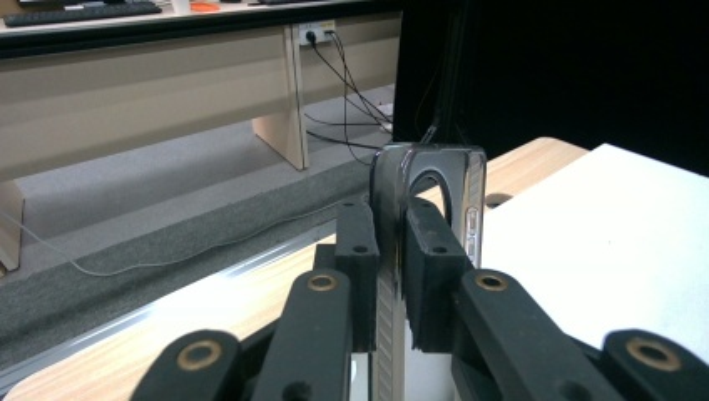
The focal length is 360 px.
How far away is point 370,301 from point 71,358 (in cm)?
36.6

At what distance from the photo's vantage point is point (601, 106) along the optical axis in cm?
103.8

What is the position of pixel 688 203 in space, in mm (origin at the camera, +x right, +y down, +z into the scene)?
(421, 3, 454)

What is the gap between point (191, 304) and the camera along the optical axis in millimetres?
363

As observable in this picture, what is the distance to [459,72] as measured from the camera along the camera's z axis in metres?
1.36

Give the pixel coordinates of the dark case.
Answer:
(428,177)

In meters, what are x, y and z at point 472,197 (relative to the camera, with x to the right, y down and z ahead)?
(0.042, -0.001, 0.130)

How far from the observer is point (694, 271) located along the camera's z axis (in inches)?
14.34

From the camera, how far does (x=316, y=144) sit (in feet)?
6.76

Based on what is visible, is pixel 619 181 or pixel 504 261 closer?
pixel 504 261

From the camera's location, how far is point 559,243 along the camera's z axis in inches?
15.76

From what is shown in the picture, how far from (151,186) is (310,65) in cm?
95.7

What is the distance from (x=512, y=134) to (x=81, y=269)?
1.65m

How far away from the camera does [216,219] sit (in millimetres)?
1532

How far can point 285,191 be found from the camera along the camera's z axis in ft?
5.55

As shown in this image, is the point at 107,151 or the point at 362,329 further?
the point at 107,151

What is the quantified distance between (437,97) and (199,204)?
1132 mm

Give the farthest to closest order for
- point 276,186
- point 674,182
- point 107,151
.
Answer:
point 276,186, point 107,151, point 674,182
